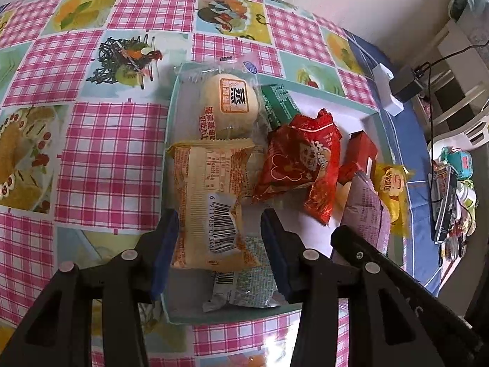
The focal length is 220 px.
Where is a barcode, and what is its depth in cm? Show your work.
Position in the image: (223, 232)
Opposite edges: (222, 252), (224, 203)
Size in pixels = √((224 − 222)² + (252 − 203)²) = 49 px
Physical size ≈ 3.0 cm
Distance from the camera = focal length × physical size / size in pixels = 220 × 3.0 / 49 = 13.5 cm
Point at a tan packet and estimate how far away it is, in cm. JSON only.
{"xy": [210, 170], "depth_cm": 13.6}
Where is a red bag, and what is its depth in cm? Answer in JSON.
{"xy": [304, 149], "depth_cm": 14.7}
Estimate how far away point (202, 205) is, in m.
0.126
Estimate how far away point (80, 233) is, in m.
0.153
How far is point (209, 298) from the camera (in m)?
0.147
